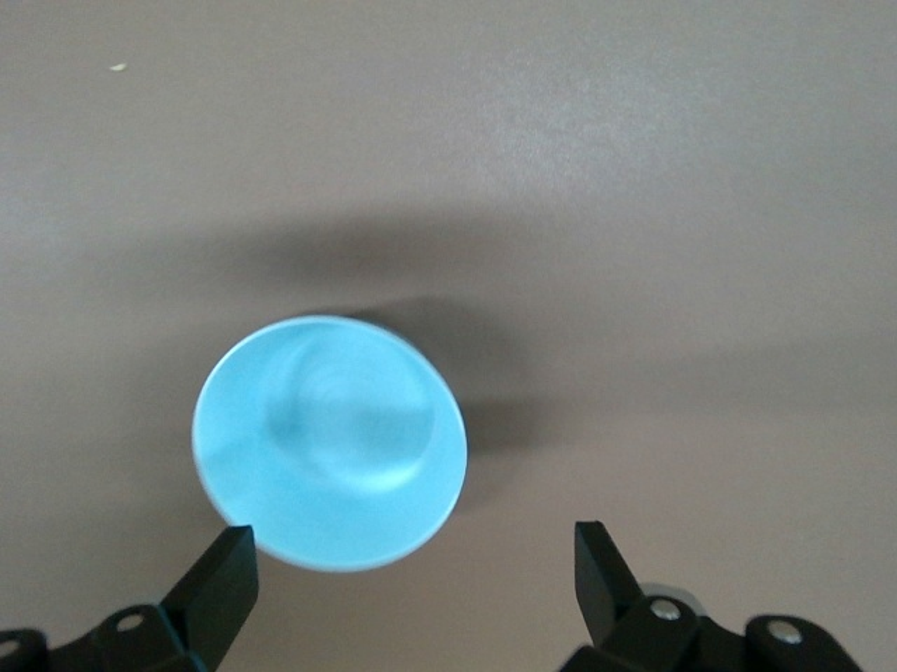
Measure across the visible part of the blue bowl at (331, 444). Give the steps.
True size: about 12.3 cm
Edge pixels: (194, 443), (466, 443)
Apparent size = 466 - 194 = 272 px
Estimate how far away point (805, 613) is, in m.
0.299
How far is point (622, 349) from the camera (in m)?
0.264
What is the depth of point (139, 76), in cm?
24.0
